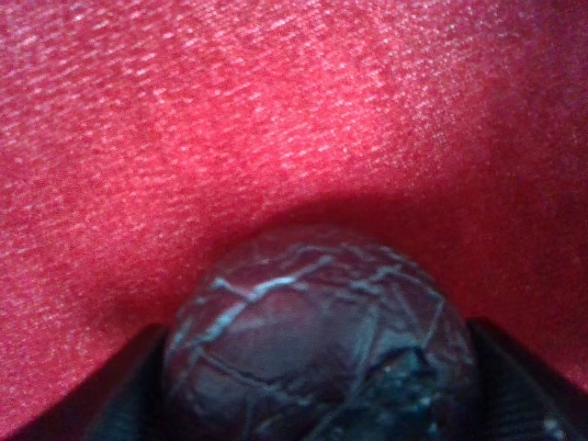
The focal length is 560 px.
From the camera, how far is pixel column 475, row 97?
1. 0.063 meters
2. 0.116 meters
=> 2
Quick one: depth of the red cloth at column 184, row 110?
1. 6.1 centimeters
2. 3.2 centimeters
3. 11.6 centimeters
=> 3
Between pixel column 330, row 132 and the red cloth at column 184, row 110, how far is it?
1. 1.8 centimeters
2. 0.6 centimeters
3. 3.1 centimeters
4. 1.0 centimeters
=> 3
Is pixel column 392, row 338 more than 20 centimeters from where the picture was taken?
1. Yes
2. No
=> 2
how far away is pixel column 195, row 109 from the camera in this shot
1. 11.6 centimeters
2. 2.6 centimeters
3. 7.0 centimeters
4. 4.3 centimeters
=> 1
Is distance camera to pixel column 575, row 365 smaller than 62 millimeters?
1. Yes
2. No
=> 2
